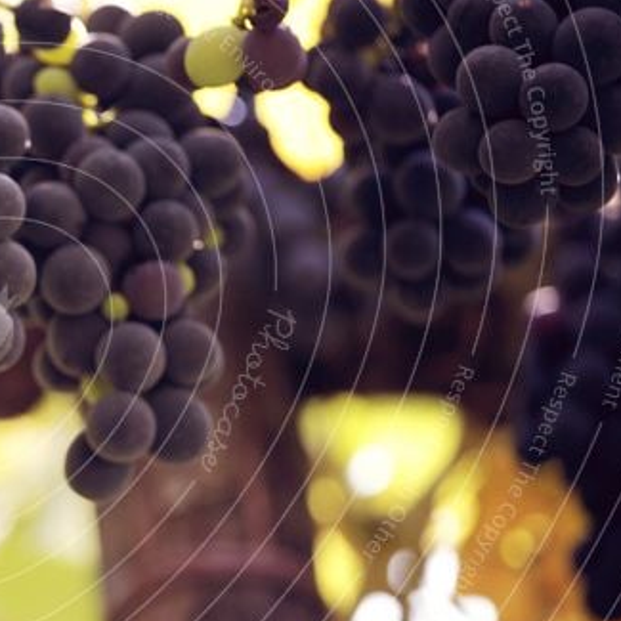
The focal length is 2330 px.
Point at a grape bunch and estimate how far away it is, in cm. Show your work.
Position in the image: (121, 226)
Edges: (94, 12), (128, 482)
Apparent size = sqrt((128 - 94)^2 + (482 - 12)^2) = 471 px
Actual size: about 14.8 cm
Distance = focal length * actual size / apparent size = 2330 * 14.8 / 471 = 73.2 cm
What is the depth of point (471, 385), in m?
0.87
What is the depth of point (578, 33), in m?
0.69
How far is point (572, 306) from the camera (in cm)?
82.7
